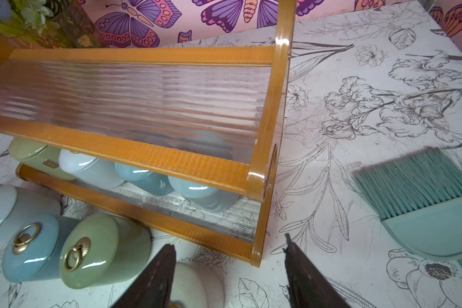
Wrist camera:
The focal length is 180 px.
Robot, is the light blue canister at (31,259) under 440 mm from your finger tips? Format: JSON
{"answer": true}
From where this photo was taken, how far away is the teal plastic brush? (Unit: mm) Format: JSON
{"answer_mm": 224}
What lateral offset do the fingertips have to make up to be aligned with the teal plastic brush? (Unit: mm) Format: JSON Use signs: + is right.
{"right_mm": 252}
